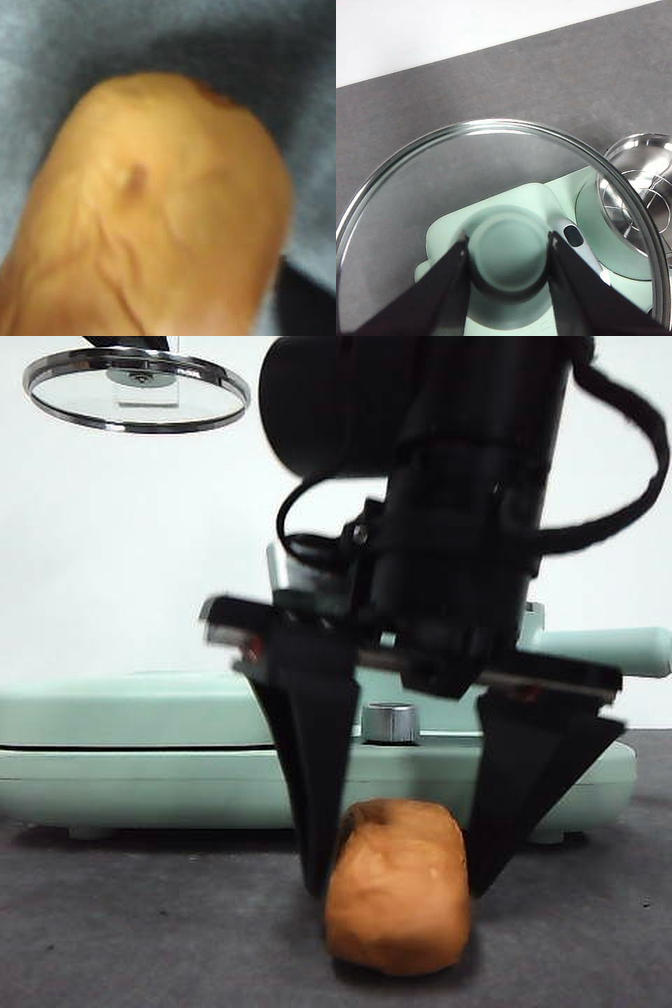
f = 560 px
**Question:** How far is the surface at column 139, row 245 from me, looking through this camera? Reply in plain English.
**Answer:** I'd say 3.4 inches.

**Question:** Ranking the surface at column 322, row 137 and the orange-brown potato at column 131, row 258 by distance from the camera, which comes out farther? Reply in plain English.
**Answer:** Probably the surface at column 322, row 137.

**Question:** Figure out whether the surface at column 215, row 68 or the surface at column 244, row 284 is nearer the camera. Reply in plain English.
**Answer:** That would be the surface at column 244, row 284.

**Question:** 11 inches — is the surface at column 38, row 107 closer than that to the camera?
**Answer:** yep

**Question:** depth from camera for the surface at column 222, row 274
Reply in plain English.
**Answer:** That's 3.4 inches.

